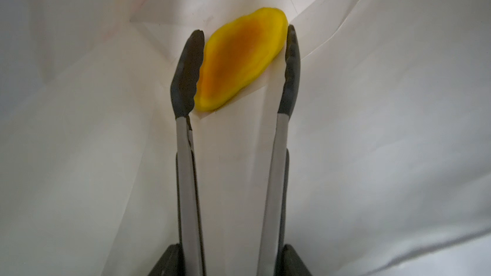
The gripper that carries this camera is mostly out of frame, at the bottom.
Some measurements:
Input: How much further along its pointing direction must the tool tip go to reach the level of the yellow bun seen at 241,60? Use centimeters. Number only.
Output: 16.8
Input: Which way and how far, horizontally and vertically, to line the fingers up with the yellow bun seen at 241,60? Use centimeters.
Output: 1.5 to the right and 6.8 up
